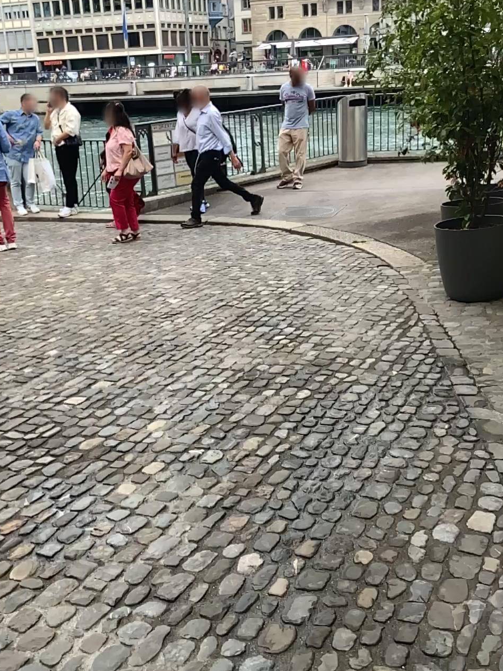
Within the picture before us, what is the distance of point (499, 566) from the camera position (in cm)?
281

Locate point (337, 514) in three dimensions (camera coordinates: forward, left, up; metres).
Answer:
(3.19, -0.32, -0.68)

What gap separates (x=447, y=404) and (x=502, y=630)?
1816 mm

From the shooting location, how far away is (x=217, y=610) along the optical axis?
263 centimetres

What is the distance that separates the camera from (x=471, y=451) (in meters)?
3.68

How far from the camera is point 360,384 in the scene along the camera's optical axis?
4513 millimetres

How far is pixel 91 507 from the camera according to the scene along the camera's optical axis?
10.8 ft

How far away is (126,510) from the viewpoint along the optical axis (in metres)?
3.26

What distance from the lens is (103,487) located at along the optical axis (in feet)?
11.4

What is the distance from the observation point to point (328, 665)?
236 cm

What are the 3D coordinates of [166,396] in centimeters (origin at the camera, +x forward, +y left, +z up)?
(442, 45, -32)

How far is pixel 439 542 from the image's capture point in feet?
9.75

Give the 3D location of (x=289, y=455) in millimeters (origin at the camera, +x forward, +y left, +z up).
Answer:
(3700, -165, -528)
